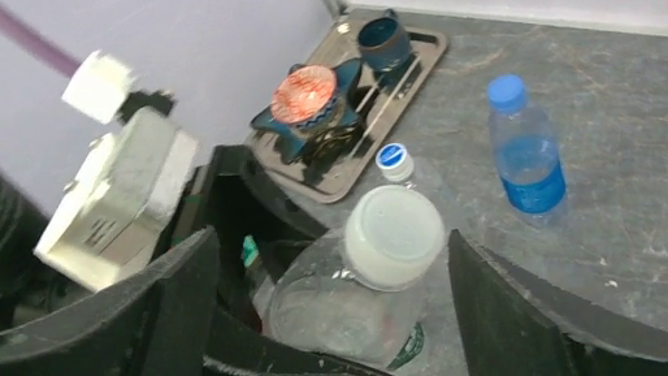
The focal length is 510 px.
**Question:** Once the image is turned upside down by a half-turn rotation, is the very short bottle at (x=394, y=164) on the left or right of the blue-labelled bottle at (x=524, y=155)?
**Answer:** Right

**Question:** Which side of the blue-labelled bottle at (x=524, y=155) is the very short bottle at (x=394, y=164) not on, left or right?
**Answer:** Right

